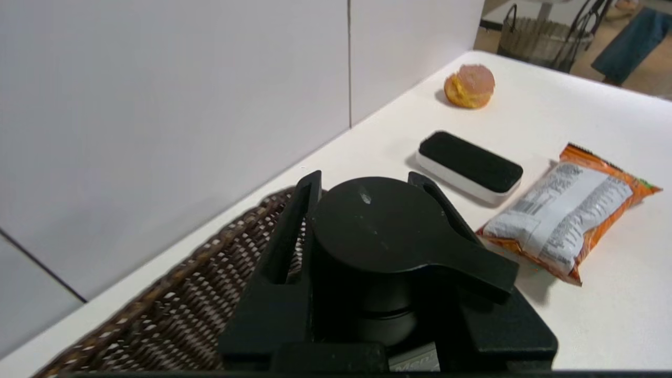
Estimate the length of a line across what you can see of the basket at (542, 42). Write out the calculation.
Physical span ~ 30.7 cm
Edges: (502, 25), (590, 43)
Span in the image = sqrt((590 - 502)**2 + (43 - 25)**2) = 90 px
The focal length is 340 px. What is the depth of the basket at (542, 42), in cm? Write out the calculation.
Depth = focal length * physical span / span in the image = 340 * 30.7 / 90 = 116.0 cm
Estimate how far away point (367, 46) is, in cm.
48.4
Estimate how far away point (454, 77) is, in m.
0.585
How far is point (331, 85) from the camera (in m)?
0.464
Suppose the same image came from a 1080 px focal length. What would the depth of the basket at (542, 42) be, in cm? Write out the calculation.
Depth = focal length * physical span / span in the image = 1080 * 30.7 / 90 = 368.4 cm
